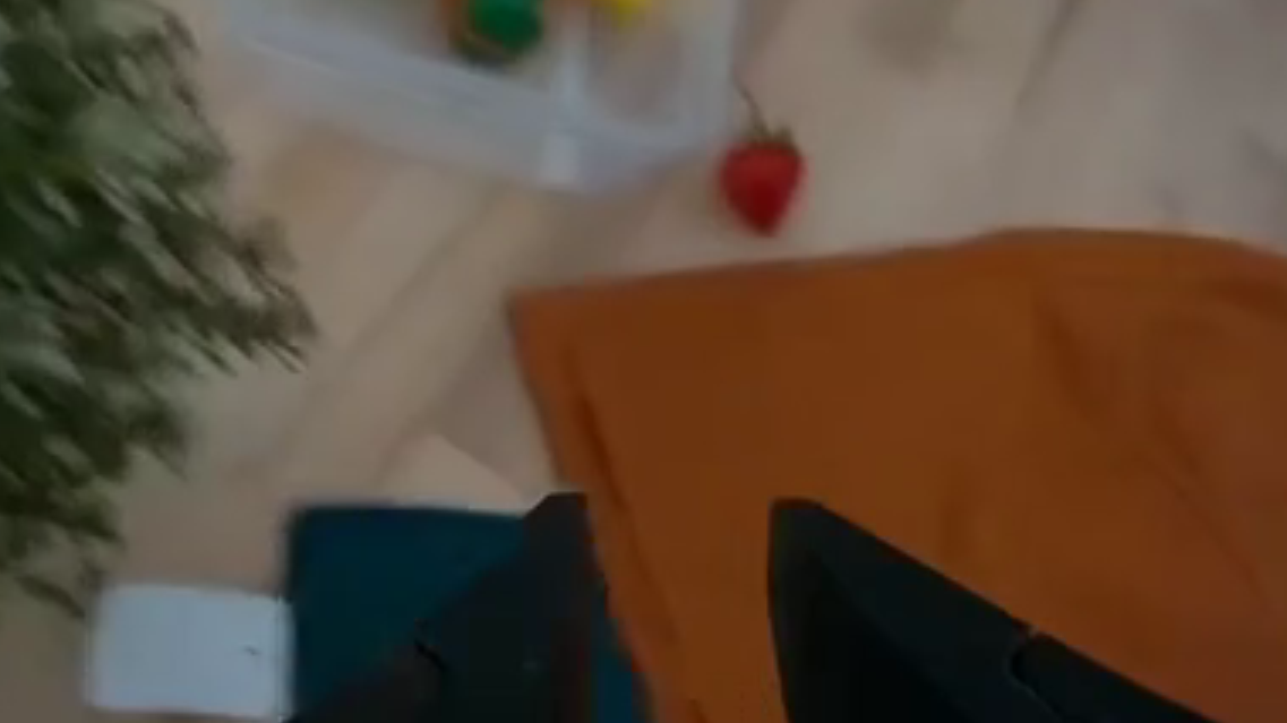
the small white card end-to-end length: 0.05 m
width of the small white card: 0.04 m
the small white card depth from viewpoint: 0.31 m
